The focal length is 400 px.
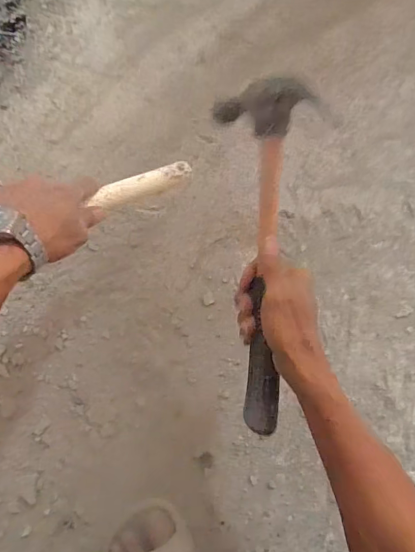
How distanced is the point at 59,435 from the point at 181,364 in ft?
0.58

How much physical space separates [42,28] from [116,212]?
1.013 ft

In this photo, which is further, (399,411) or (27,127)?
(27,127)

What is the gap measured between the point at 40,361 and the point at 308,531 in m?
0.40

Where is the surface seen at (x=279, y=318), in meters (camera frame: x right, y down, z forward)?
(0.061, 0.036, 0.327)

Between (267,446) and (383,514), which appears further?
(267,446)

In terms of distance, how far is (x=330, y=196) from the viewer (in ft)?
1.77

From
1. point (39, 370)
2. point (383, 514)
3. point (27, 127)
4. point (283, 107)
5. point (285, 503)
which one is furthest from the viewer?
point (27, 127)

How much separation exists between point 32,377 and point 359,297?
44.1 cm

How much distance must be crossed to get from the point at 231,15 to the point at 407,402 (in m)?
0.60

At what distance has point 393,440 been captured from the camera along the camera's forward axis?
1.558 ft

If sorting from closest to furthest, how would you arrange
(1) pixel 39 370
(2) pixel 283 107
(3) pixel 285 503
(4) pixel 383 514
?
(4) pixel 383 514
(2) pixel 283 107
(3) pixel 285 503
(1) pixel 39 370

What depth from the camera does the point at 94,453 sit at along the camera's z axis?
49.5 cm

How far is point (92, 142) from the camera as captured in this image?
584 mm

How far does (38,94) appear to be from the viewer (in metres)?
0.60

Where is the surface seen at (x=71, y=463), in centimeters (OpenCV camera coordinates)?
(-17.1, 24.0, 49.5)

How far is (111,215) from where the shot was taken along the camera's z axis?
0.56 metres

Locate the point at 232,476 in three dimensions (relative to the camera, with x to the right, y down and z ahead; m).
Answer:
(0.032, 0.250, 0.476)

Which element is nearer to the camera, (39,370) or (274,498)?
(274,498)

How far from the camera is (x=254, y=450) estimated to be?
1.578 feet

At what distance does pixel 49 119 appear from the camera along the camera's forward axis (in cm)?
59.1

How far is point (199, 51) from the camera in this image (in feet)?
1.96

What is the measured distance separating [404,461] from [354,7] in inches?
25.24
